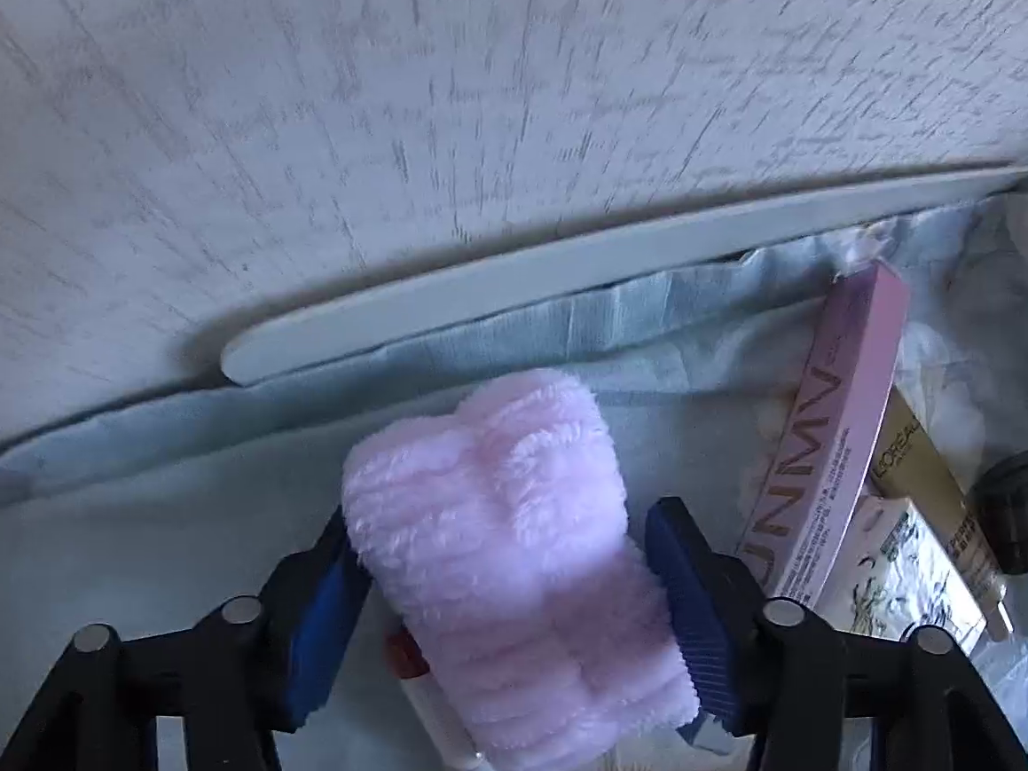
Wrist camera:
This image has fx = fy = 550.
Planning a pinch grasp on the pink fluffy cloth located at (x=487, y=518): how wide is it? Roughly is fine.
0.04m.
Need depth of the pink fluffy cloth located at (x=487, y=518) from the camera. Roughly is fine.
0.09m.
